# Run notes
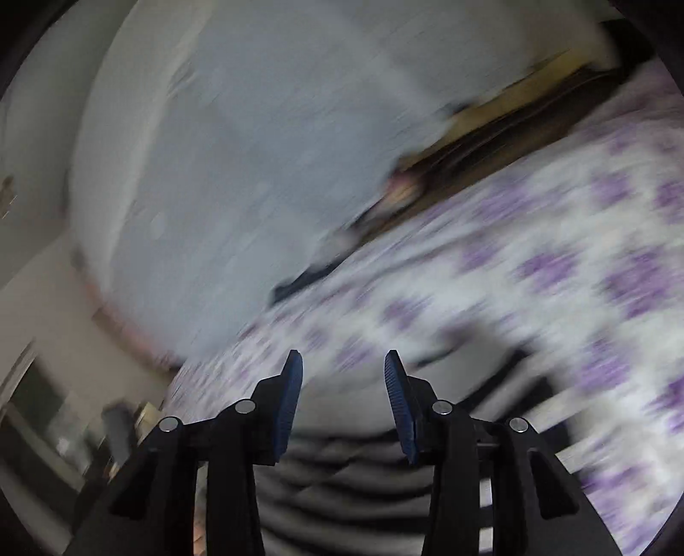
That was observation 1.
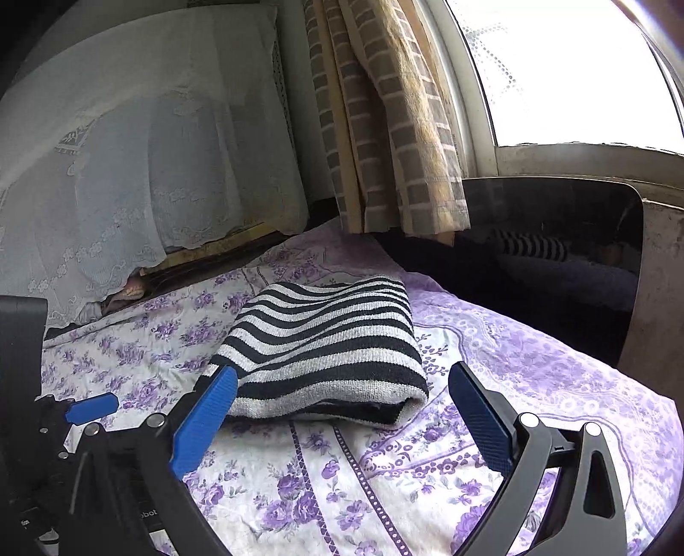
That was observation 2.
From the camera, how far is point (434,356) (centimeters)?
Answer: 24.2
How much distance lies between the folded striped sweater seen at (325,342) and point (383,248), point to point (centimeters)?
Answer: 39.6
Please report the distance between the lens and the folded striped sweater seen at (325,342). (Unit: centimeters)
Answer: 20.6
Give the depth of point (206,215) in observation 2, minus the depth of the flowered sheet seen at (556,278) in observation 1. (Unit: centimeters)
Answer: 47.2
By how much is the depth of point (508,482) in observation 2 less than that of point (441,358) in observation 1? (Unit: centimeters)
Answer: 16.6
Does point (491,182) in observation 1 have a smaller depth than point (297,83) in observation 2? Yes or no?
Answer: Yes.
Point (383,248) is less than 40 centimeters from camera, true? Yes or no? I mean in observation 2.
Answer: No.
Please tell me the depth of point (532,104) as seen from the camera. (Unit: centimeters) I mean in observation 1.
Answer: 25.3
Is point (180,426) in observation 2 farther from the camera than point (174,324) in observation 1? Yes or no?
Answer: No.
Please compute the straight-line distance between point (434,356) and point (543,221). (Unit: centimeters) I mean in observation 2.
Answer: 35.6
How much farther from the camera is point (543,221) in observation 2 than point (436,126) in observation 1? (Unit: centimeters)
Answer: 5.9
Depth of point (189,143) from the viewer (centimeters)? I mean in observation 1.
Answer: 45.7
